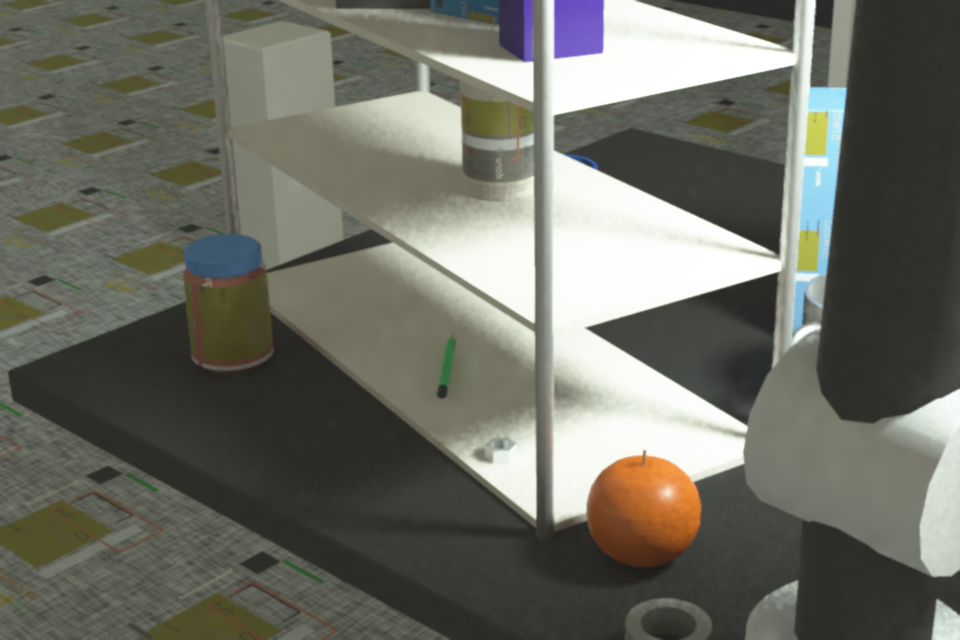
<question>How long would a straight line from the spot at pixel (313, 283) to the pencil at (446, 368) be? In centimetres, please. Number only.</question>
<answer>22</answer>
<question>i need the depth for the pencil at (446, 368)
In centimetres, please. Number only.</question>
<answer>120</answer>
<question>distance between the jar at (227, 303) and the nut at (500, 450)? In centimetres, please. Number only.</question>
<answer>26</answer>
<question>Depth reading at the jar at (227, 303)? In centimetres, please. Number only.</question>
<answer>120</answer>
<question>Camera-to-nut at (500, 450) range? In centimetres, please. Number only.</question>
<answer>108</answer>
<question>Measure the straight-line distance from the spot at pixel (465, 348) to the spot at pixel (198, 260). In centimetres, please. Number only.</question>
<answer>22</answer>
